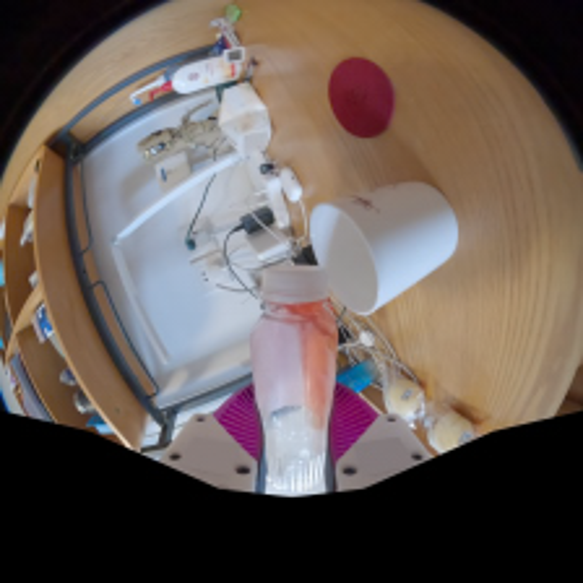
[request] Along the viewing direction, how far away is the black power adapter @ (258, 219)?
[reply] Approximately 43.4 cm
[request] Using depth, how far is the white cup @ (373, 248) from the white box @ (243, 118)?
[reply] Approximately 36.0 cm
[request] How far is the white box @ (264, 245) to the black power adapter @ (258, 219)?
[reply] Approximately 5.7 cm
